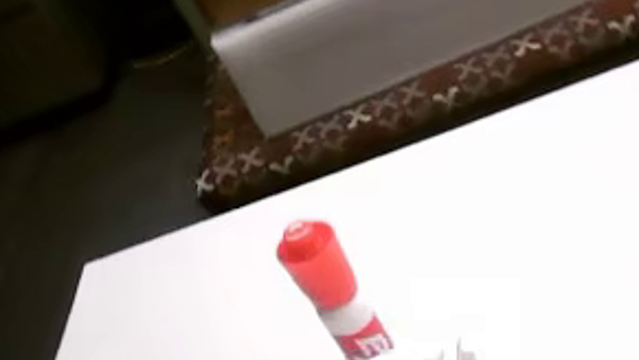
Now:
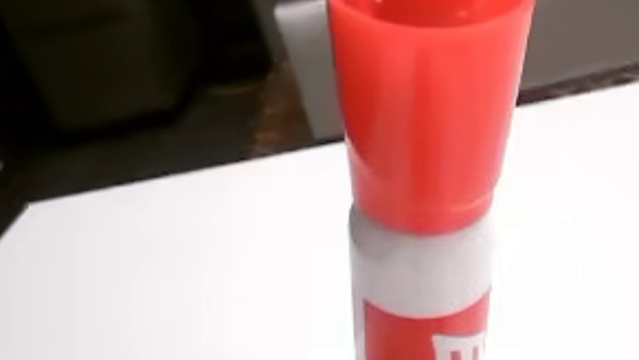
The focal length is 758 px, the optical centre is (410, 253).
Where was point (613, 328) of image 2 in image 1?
[493, 296]
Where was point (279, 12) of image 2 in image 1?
[214, 40]
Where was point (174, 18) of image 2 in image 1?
[81, 0]
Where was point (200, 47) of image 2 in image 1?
[112, 23]
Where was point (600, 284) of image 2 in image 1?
[484, 269]
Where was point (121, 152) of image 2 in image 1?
[60, 144]
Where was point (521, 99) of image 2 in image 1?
[430, 77]
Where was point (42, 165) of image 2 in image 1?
out of view
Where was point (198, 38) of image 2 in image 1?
[108, 14]
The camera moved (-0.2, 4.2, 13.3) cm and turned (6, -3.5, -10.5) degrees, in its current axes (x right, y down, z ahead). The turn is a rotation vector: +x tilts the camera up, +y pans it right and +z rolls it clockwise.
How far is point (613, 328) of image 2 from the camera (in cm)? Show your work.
Match in image 1: (493, 296)
Lens distortion: small
With the camera's turn undone = (493, 296) rotated by (-6, 3.5, 10.5) degrees = (525, 396)
Shift in x = 525 − 613 = -88 px
Pixels from centre = 525 − 410 = 115 px
Depth = (focal length × move right − pixels from centre × move ahead) ÷ shift = (758 × (-0.2) − 115 × 13.3) ÷ (-88) = (-151.6 − 1529.5) ÷ (-88) = -1681.1 ÷ (-88) = 19.1 cm
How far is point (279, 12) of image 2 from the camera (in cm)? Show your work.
Match in image 1: (214, 40)
Lens distortion: small
With the camera's turn undone = (214, 40) rotated by (-6, 3.5, 10.5) degrees = (300, 99)
Shift in y = 99 − 12 = 87 px
Pixels from centre = 99 − 253 = -154 px
Depth = (focal length × move down − pixels from centre × move ahead) ÷ shift = (758 × 4.2 − (-154) × 13.3) ÷ 87 = (3183.6 − (-2048.2)) ÷ 87 = 5231.8 ÷ 87 = 60.1 cm
